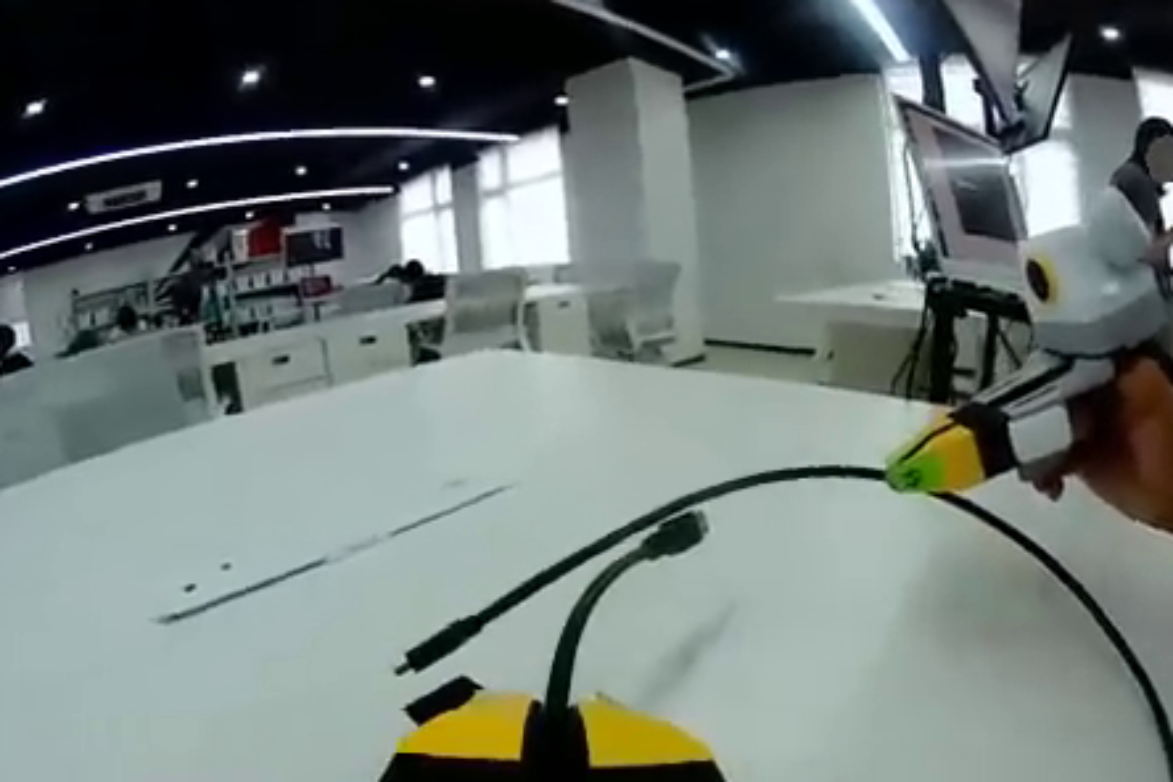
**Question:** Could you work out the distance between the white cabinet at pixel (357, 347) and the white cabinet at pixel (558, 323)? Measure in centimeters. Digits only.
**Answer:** 122.1

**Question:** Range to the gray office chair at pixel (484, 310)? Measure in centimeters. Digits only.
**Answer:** 265.3

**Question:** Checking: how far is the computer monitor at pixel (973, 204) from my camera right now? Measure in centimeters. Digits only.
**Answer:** 55.3

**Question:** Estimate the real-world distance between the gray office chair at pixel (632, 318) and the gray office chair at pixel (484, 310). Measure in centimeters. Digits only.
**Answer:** 120.9

